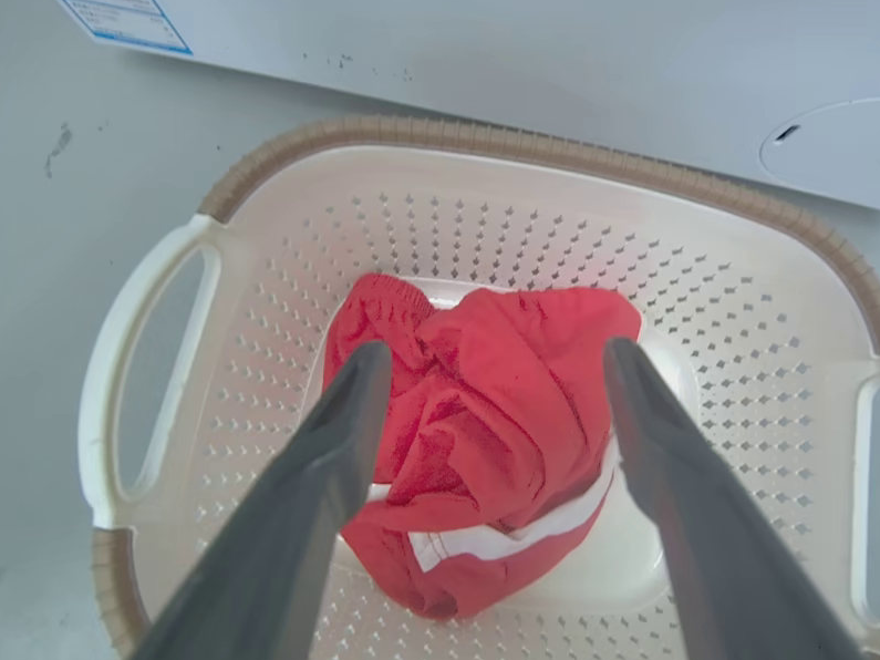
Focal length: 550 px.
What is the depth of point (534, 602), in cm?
31.8
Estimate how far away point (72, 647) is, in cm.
30.9
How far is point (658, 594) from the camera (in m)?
0.321
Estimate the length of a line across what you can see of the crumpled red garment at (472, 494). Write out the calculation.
True size ~ 17.8 cm
Endpoints: (465, 616), (486, 288)
Size in the image = sqrt((486 - 465)**2 + (616 - 288)**2) = 329 px
